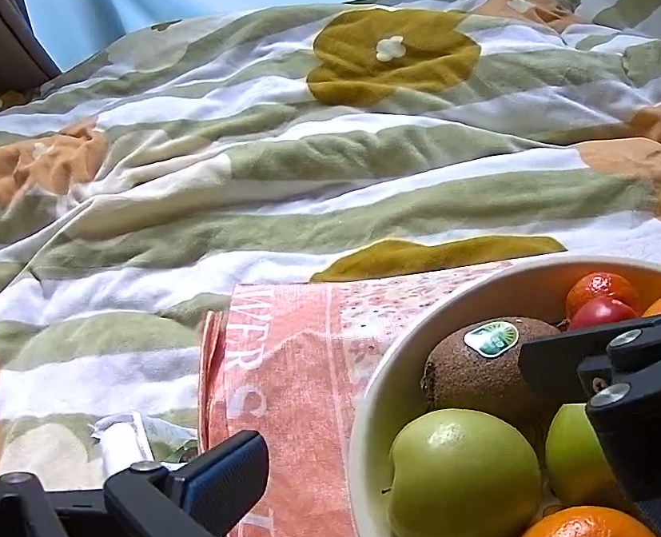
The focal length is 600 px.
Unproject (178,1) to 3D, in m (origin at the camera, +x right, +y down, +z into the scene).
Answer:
(-0.390, -0.639, 1.317)

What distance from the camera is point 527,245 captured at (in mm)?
567

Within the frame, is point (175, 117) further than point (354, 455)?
Yes

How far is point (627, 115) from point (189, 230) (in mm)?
581

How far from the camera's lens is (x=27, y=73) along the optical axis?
1.24 m

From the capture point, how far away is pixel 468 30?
2.714 ft

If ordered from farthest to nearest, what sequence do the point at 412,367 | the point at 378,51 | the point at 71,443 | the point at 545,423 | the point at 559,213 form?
the point at 378,51 → the point at 559,213 → the point at 71,443 → the point at 412,367 → the point at 545,423

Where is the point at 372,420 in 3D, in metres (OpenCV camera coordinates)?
(0.015, 0.058, 0.224)

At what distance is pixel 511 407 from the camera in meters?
0.21

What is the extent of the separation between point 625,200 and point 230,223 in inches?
17.82

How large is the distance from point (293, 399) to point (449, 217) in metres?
0.40

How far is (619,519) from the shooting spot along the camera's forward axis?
159mm

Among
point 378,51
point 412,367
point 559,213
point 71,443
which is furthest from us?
point 378,51

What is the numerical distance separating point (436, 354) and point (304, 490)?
0.08 meters

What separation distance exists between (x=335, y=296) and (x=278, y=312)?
3.6 centimetres

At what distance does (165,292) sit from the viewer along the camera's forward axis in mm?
660

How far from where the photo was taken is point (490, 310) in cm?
26.1

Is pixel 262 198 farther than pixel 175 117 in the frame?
No

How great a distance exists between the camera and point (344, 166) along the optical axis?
2.380 feet

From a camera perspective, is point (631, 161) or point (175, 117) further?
point (175, 117)

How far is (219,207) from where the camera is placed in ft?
2.38

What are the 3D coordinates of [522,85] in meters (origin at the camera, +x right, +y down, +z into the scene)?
(0.249, -0.249, 0.745)

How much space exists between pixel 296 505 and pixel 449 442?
0.09 metres
